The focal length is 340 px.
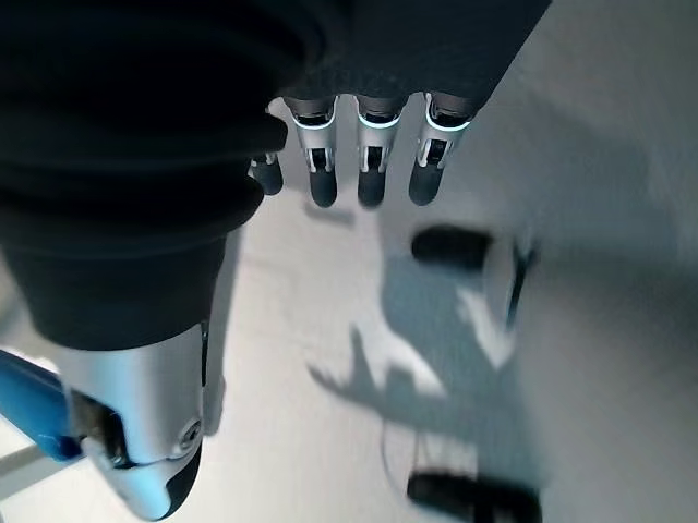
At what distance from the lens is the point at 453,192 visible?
0.561 metres

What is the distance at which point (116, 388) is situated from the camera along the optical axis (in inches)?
3.97

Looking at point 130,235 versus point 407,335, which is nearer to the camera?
point 130,235

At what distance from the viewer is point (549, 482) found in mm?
520

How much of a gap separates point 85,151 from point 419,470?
64.3cm

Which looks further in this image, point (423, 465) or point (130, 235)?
point (423, 465)

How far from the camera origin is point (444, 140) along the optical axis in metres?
0.151

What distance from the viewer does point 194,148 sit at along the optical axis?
6.2cm

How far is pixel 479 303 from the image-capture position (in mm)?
555

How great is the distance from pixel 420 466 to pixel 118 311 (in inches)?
23.87

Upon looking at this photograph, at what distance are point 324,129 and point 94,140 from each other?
12.1 centimetres

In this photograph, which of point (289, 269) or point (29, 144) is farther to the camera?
point (289, 269)

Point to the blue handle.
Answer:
(32, 408)

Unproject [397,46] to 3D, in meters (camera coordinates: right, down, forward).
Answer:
(0.014, -0.049, 0.073)

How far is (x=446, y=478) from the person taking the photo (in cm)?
56.3

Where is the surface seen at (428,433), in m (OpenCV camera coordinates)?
(0.158, 0.257, 0.571)

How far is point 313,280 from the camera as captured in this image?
24.43 inches

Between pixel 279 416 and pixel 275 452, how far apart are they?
0.067 metres
